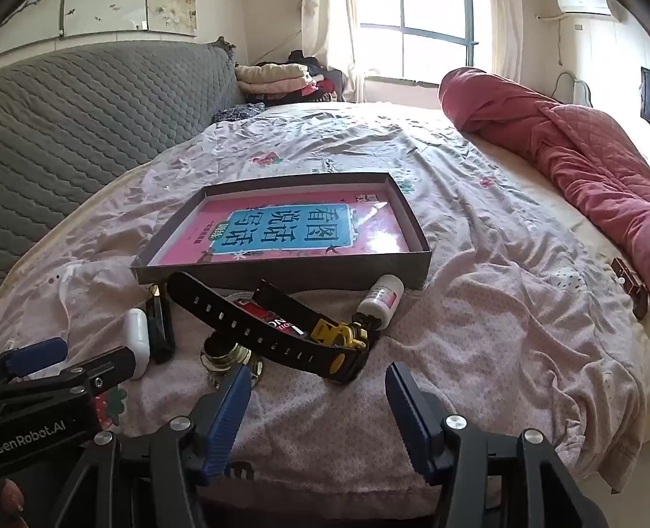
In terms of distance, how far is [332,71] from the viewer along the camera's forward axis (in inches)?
86.82

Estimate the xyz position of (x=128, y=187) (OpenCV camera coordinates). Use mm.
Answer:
(-471, -201, 540)

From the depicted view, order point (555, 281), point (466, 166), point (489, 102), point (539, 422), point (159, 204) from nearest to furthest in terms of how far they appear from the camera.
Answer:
point (539, 422) → point (555, 281) → point (159, 204) → point (466, 166) → point (489, 102)

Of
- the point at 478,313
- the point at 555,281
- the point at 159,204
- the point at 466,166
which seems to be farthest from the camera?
the point at 466,166

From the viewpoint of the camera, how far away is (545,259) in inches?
11.03

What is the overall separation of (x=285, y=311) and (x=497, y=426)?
0.183m

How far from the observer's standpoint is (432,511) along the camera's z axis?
0.123 meters

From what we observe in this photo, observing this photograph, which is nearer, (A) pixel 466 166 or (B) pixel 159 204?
(B) pixel 159 204

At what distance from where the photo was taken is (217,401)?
81 mm

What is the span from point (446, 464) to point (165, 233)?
37.0 centimetres

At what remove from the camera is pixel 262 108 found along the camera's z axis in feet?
4.960

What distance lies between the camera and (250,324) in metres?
0.134

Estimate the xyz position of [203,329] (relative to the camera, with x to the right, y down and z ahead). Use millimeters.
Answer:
(-107, 55, 225)

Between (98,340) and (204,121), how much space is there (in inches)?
53.44

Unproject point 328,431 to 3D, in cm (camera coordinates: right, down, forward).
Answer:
(0.2, 10.3, 15.1)

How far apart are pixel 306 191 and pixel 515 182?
49.1cm

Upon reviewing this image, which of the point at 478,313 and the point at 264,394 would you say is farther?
the point at 478,313

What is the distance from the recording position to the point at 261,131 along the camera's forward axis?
84.5cm

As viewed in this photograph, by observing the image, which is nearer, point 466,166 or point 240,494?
point 240,494

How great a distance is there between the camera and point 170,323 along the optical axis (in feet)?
0.723

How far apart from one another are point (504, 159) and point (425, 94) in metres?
2.315

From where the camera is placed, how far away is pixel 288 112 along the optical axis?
52.13 inches

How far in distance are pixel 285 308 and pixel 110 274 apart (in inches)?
9.99
